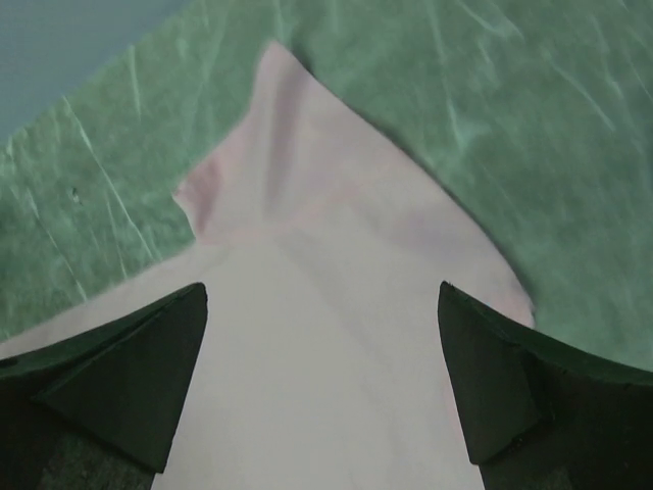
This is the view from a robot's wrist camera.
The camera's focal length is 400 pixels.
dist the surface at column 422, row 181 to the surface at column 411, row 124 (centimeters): 4.1
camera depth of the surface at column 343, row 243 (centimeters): 30.6
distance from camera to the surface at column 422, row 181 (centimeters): 28.2
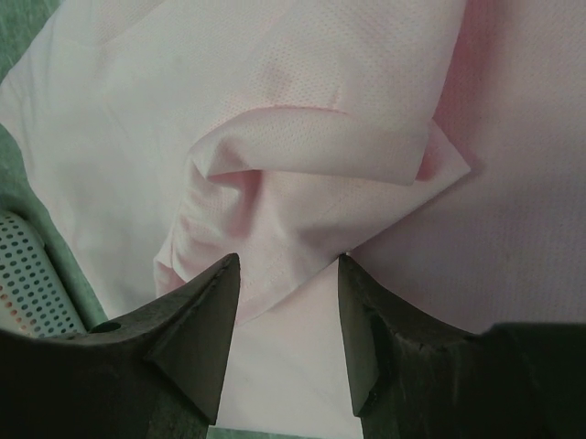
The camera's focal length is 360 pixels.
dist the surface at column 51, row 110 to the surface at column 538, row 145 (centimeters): 33.2
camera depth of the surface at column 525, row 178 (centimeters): 9.9
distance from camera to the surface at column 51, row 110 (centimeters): 28.6
